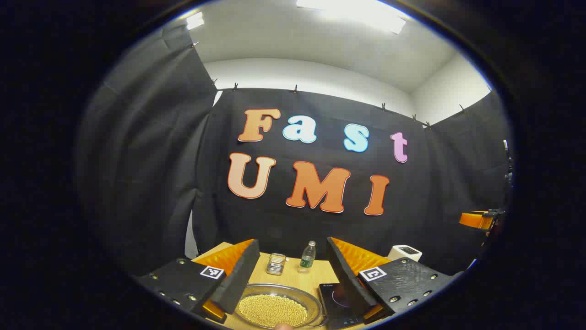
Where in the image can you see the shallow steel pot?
(279, 309)

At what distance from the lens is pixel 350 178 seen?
905 mm

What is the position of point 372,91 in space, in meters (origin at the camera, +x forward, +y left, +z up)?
(1.611, -1.154, 1.245)

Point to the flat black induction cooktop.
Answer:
(336,297)

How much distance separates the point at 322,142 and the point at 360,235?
774mm

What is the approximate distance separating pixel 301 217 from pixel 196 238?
30.53 inches

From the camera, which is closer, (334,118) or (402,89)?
(334,118)

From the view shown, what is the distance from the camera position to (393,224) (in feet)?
2.704

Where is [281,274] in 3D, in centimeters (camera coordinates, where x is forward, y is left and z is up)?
(52.0, 5.5, -58.0)

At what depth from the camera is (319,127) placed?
0.973m

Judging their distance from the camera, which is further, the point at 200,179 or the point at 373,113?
the point at 373,113

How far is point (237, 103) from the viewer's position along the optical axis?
104.5cm

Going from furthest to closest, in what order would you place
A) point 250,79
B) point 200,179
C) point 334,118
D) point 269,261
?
point 250,79, point 334,118, point 200,179, point 269,261

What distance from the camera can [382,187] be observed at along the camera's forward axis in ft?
2.897

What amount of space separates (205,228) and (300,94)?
1.359 meters

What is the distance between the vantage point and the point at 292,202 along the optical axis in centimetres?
89.3

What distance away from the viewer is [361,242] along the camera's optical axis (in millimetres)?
816

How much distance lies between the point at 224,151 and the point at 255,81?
132.0 cm

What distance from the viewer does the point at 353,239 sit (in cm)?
82.6
